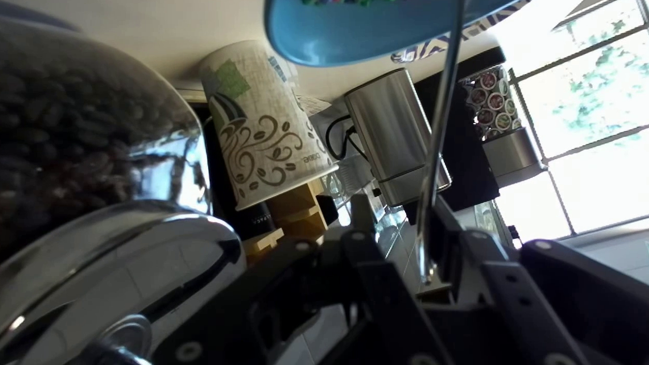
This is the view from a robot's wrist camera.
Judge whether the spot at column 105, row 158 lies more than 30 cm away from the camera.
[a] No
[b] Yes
[a]

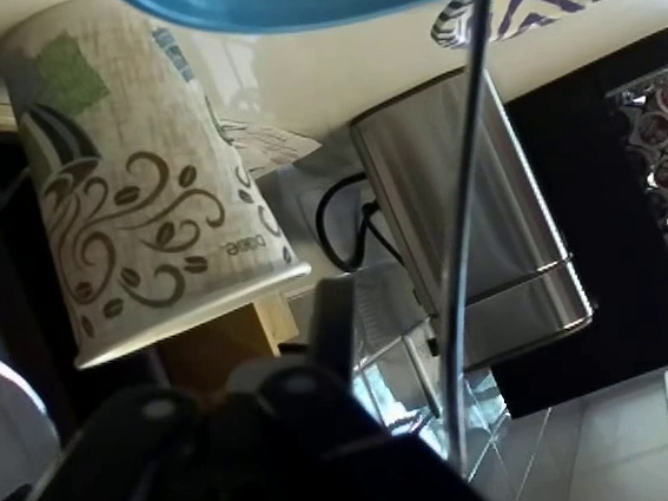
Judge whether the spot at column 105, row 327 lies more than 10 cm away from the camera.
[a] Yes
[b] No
[a]

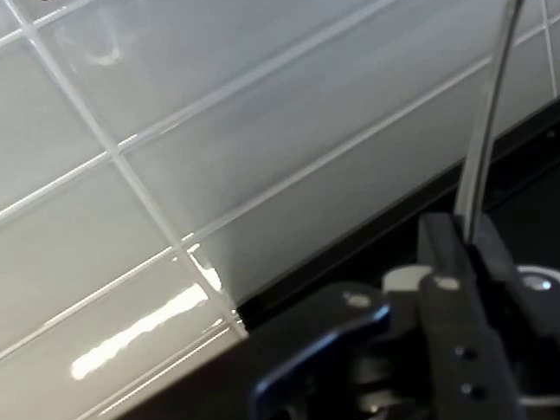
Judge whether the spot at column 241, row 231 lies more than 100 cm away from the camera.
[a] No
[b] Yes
[a]

